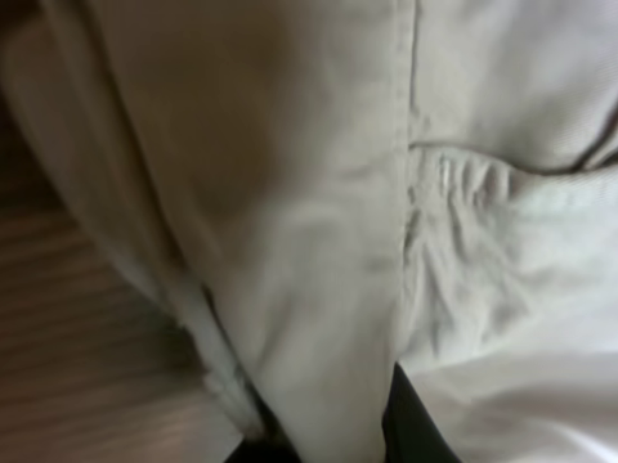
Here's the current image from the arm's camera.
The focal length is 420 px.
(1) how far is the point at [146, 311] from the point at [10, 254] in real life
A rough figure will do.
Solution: 3 centimetres
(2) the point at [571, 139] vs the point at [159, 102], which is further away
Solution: the point at [571, 139]
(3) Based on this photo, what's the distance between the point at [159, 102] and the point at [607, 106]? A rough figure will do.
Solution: 13 centimetres
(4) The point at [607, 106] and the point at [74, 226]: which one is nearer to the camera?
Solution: the point at [74, 226]
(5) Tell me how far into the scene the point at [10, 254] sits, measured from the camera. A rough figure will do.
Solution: 10 centimetres
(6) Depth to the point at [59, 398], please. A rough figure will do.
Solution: 12 centimetres
